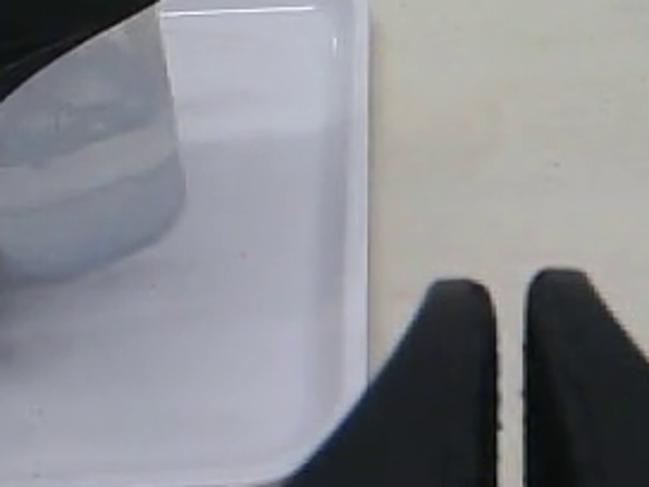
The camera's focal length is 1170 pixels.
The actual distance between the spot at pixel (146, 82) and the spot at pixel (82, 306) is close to 7.3 cm.
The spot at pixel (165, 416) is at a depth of 35.2 cm.
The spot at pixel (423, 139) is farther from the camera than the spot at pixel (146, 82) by 5.8 cm.
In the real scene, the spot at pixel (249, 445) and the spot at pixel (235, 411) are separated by 1.3 cm, point to point.
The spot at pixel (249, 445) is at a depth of 34.2 cm.
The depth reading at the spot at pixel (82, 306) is 38.6 cm.
